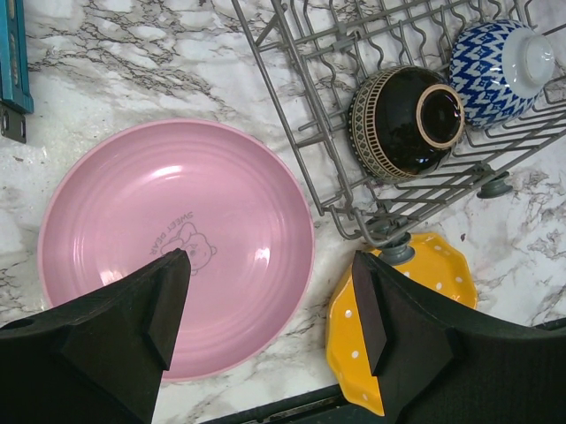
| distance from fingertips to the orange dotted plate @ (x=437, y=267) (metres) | 0.299 |
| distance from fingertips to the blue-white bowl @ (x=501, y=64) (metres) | 0.333 |
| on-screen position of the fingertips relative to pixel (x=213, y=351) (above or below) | above |
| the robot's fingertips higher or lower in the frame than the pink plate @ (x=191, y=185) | lower |
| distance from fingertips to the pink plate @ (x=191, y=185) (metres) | 0.152 |
